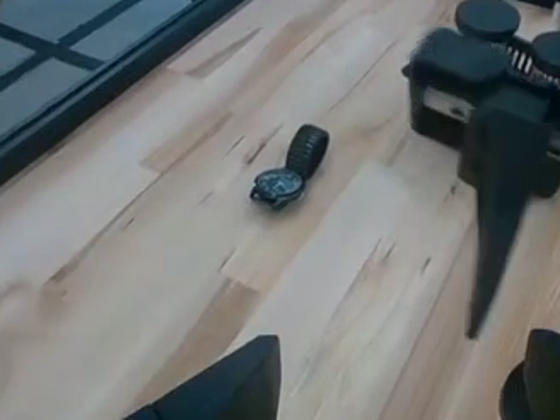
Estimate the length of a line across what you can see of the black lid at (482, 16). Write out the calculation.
Physical size ≈ 4.6 cm
Edges: (456, 9), (518, 27)
Size in the image = √((518 - 456)² + (27 - 9)²) = 65 px
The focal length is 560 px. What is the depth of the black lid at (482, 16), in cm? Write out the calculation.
Distance = focal length · physical size / size in the image = 560 · 4.6 / 65 = 39.6 cm
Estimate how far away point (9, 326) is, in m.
0.33
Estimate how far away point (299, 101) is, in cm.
48.4
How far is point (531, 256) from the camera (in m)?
0.38
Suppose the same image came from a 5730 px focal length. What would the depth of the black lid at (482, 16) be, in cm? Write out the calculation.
Distance = focal length · physical size / size in the image = 5730 · 4.6 / 65 = 405.5 cm
